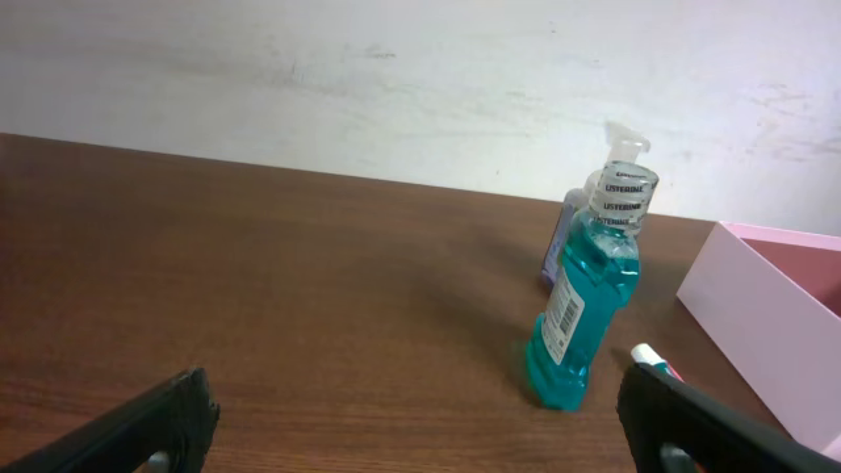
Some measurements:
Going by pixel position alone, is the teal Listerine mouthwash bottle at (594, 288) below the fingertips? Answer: No.
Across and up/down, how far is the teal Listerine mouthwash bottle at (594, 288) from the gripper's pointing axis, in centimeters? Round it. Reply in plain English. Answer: It's 11 cm to the right and 7 cm down.
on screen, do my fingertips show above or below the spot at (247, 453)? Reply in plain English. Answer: The fingertips appear above the spot at (247, 453) in the frame.
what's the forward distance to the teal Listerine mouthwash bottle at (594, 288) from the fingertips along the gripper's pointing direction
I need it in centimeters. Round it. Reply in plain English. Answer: Estimated 15 cm.
